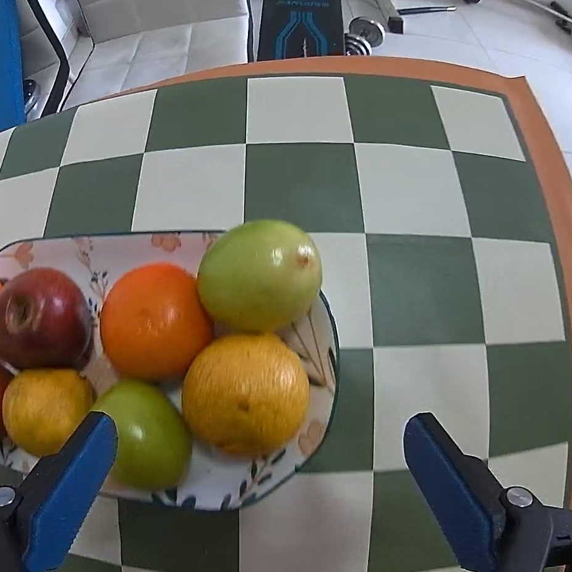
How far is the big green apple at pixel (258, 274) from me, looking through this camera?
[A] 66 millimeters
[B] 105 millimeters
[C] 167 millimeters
C
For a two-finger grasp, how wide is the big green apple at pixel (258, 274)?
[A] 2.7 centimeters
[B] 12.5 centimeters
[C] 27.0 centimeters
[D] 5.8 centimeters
D
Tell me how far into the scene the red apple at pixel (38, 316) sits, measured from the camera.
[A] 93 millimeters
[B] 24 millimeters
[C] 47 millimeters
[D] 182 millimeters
D
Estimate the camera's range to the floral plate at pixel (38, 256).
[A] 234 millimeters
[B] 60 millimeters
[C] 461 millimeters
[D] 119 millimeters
A
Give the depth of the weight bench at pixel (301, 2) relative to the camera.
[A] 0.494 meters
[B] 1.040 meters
B
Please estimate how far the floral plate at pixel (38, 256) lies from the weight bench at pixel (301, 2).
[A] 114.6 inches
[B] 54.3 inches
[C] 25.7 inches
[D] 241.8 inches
B
